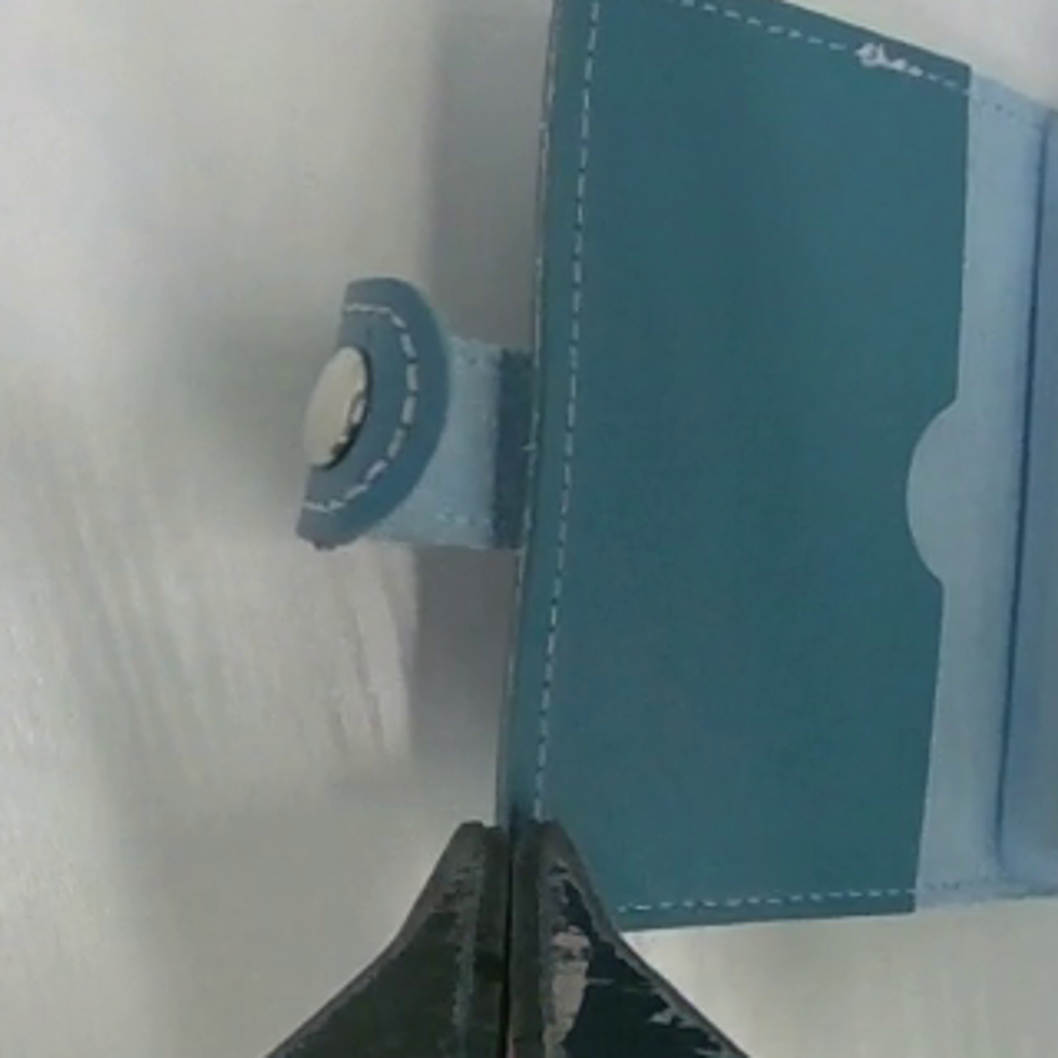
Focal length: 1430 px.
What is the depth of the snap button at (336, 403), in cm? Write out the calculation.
True span: about 1.3 cm
Edges: (316, 467), (355, 348)
Apparent span = sqrt((355 - 316)^2 + (467 - 348)^2) = 125 px
Distance from the camera = focal length * true span / apparent span = 1430 * 1.3 / 125 = 14.9 cm
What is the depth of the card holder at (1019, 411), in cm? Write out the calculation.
True span: about 9.9 cm
Edges: (960, 900), (1026, 99)
Apparent span = sqrt((1026 - 960)^2 + (900 - 99)^2) = 804 px
Distance from the camera = focal length * true span / apparent span = 1430 * 9.9 / 804 = 17.6 cm
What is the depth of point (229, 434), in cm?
16.2
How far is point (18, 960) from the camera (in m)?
0.16
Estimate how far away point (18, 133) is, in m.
0.15
